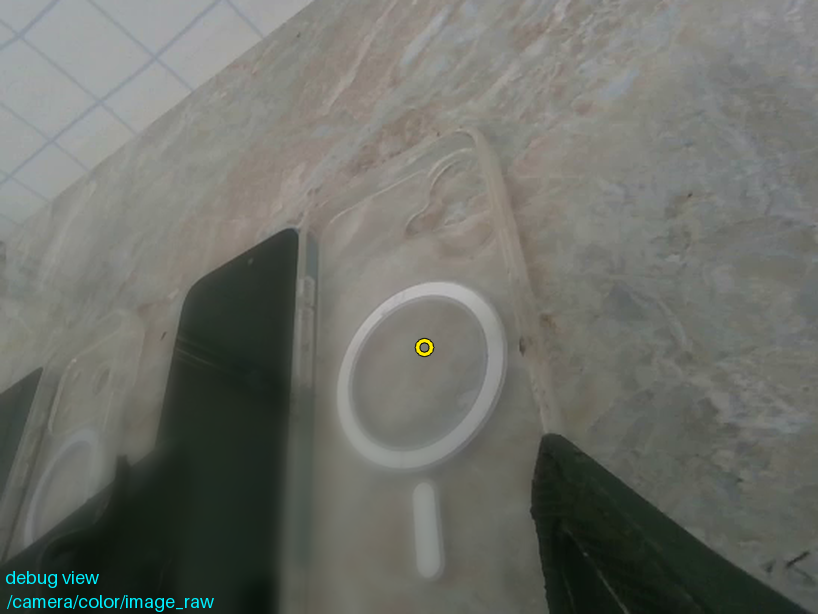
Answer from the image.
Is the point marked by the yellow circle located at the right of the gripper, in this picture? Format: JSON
{"result": true}
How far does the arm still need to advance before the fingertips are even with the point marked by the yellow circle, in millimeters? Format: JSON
{"result_mm": 72}
